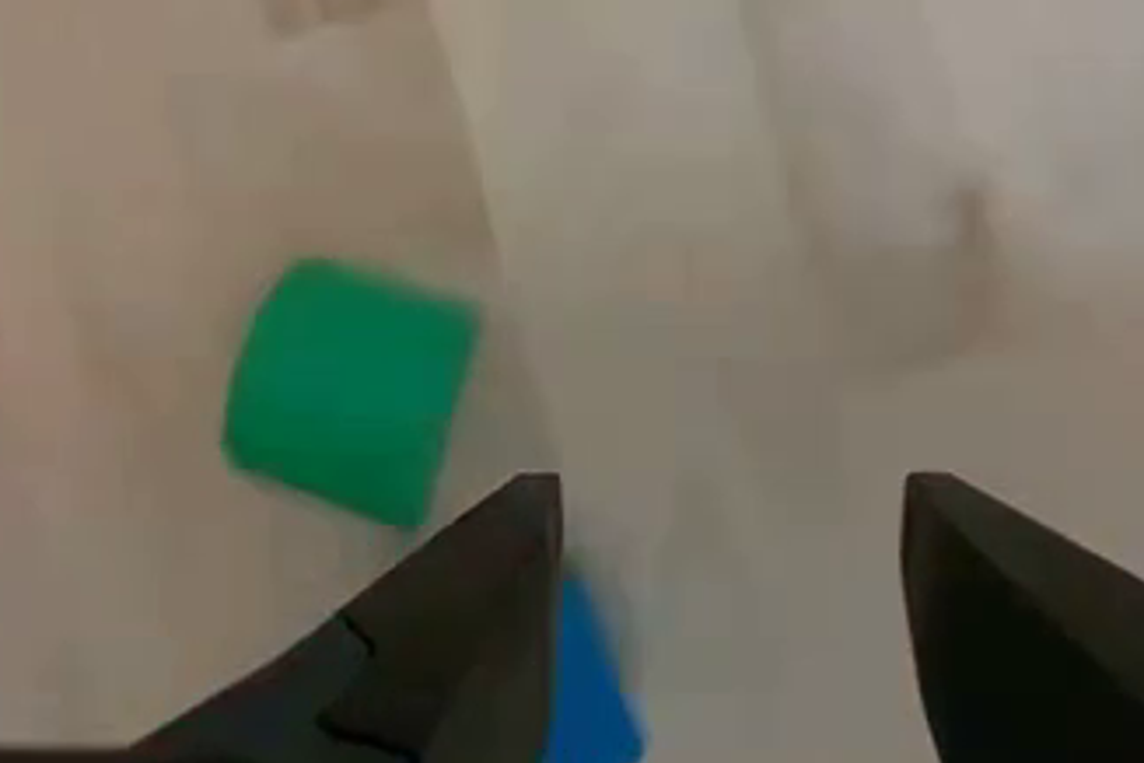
After a horizontal flip of the picture, would the blue block at (592, 750) sit further to the right or left than the green block at (358, 344)?
left
From the viewpoint of someone standing in front of the camera but facing toward the lens, on which side, left or right, does the green block at (358, 344) sit relative to the blue block at (592, 750)?
right
